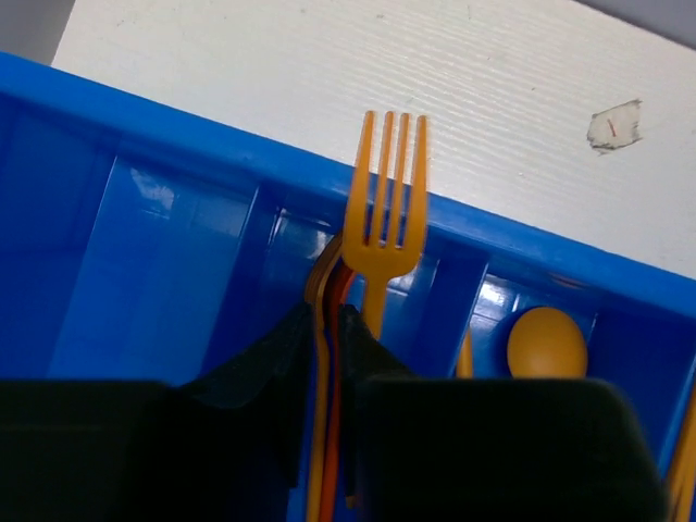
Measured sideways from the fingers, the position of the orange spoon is 10cm to the right.
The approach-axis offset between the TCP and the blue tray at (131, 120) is 3cm.
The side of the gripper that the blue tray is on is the left.
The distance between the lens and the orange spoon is 19cm.
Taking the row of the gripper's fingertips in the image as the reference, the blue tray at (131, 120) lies above it.
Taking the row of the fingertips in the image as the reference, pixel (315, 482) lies below it.
